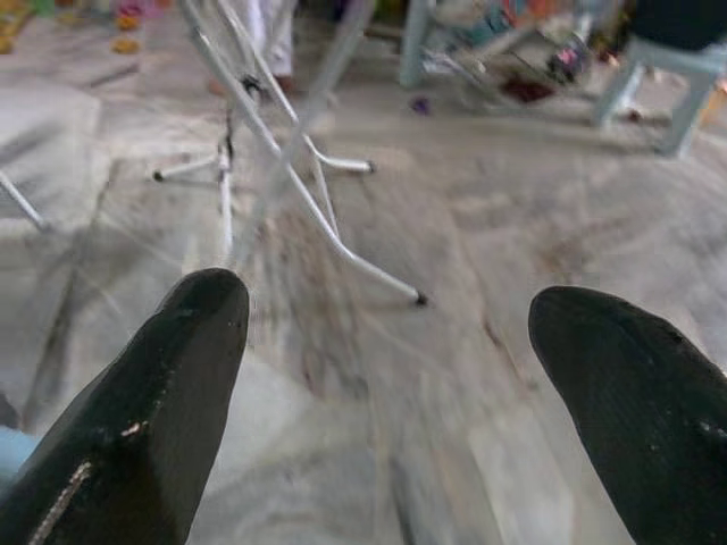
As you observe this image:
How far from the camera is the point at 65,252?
105.9 cm

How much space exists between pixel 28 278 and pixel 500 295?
1042 mm

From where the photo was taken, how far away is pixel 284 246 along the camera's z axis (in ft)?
3.67

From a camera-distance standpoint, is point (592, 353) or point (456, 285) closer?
point (592, 353)

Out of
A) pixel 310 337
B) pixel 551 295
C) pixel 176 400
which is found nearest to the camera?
pixel 176 400

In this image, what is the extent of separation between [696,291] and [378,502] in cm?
94.7

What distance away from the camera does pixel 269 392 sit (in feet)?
2.88

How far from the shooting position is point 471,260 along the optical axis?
3.705ft

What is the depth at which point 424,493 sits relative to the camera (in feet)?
2.57

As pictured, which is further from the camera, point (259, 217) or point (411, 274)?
point (411, 274)

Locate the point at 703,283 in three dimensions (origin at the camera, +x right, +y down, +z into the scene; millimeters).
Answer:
(856, 30, 1165)

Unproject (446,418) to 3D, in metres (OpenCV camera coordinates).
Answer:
(0.153, 0.277, 0.870)

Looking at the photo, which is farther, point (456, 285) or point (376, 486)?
point (456, 285)

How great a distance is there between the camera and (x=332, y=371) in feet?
2.99

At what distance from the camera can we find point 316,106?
2.232 feet

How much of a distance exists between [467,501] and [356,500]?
18.9 cm

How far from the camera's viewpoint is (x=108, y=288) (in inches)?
39.41

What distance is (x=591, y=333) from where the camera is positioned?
8.1 centimetres

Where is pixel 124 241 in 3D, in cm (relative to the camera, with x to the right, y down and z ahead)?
(-57.6, -7.2, 109.9)

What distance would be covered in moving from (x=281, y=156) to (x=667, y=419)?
721 millimetres

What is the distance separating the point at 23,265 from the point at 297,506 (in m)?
0.80

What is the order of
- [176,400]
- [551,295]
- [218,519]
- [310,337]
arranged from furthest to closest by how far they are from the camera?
[310,337], [218,519], [551,295], [176,400]

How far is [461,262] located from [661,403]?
1.07 meters
